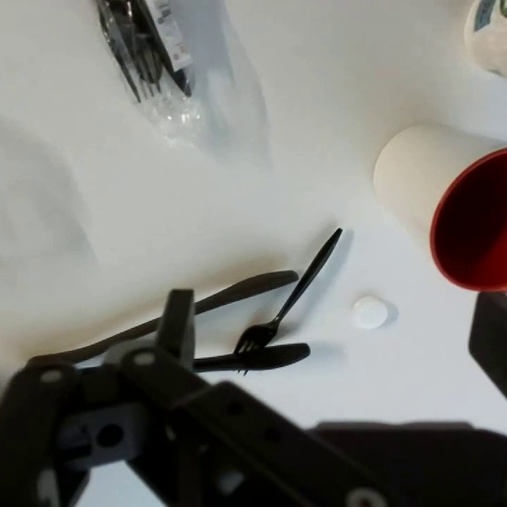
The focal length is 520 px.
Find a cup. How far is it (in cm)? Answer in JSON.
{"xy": [479, 196], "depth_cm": 35.9}
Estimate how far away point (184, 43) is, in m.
0.32
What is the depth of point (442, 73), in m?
0.36
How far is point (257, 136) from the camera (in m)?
0.36
